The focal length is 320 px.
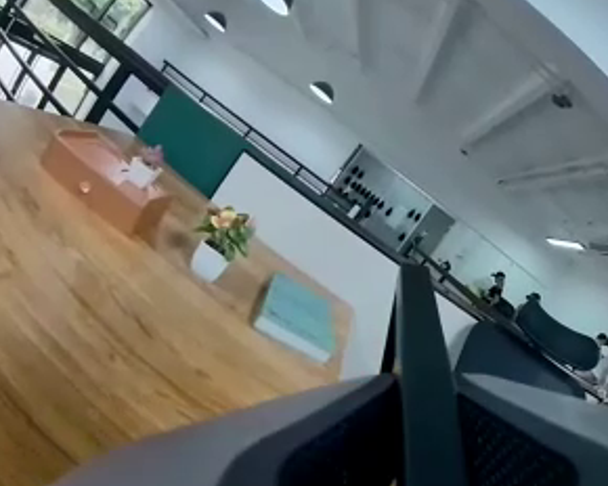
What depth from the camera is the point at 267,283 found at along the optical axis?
82.3 cm

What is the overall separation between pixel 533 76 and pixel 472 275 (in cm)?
436.8

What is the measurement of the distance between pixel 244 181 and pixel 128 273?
60.5 centimetres

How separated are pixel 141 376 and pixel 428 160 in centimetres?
600.5

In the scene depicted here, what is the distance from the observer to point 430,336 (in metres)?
0.10

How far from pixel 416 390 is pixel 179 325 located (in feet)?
1.54

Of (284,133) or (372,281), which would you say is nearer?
(372,281)

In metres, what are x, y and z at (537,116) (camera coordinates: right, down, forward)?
(2.772, -1.591, 2.954)

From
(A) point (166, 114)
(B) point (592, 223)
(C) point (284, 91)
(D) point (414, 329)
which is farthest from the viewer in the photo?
(C) point (284, 91)

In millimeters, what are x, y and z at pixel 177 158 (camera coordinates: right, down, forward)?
(-455, -287, 1131)

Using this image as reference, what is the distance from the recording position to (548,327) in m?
0.84

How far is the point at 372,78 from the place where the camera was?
17.039 feet

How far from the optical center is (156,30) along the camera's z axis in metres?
5.82

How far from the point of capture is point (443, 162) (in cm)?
547.3

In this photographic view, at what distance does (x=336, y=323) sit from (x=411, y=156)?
5461 mm

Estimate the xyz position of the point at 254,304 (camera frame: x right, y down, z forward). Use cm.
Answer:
(-10.5, 12.9, 69.2)

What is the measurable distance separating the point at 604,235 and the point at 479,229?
2.41 metres

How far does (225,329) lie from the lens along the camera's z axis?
56.0 cm

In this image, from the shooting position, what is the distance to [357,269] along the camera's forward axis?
1030mm

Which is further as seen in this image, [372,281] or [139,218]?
[372,281]

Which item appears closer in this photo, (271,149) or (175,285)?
(175,285)

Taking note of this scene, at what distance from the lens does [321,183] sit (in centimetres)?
641.4

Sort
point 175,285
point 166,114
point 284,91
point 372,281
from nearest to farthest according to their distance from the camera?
point 175,285, point 372,281, point 166,114, point 284,91
